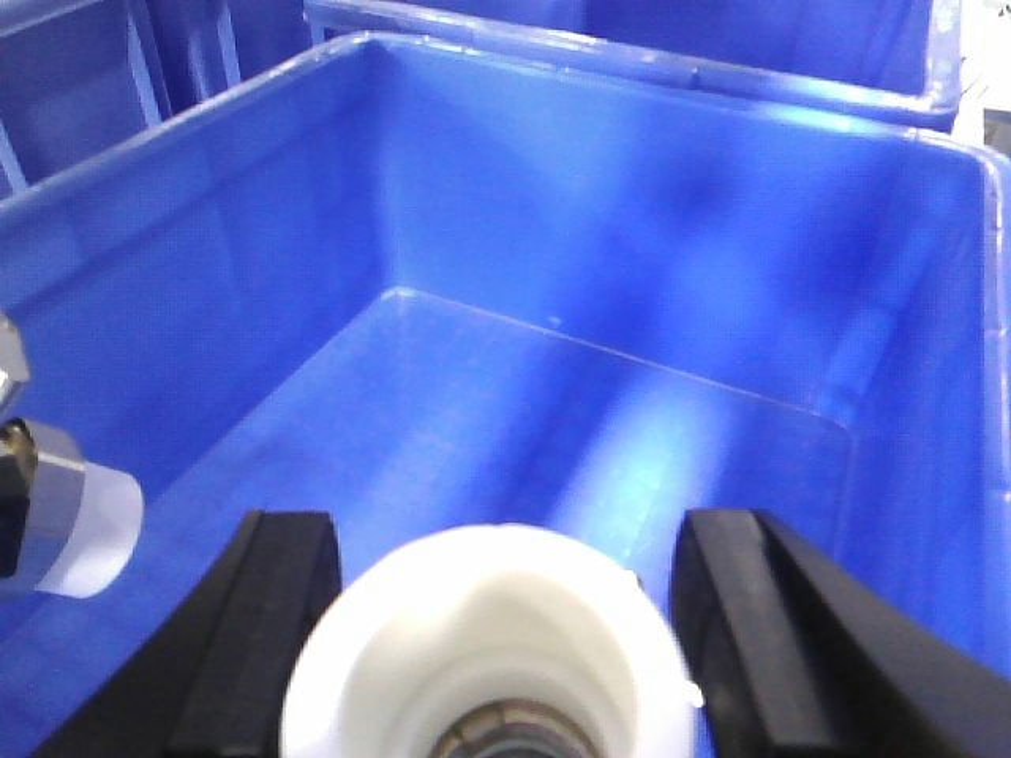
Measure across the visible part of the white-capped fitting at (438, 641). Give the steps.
Physical size ≈ 4.4 cm
Opposite edges: (308, 641), (675, 641)
Size in the image = 675 - 308 = 367 px
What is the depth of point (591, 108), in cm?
40.0
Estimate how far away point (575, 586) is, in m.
0.10
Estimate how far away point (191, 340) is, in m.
0.36
